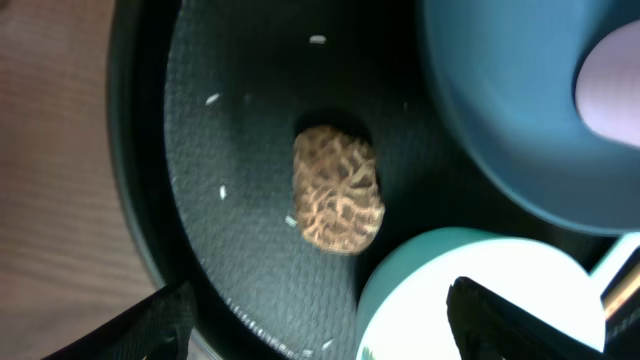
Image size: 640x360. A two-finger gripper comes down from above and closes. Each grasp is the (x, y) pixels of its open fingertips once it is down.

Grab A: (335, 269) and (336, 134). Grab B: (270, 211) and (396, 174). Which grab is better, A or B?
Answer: B

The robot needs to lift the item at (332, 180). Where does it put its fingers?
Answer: [[272, 187], [398, 186]]

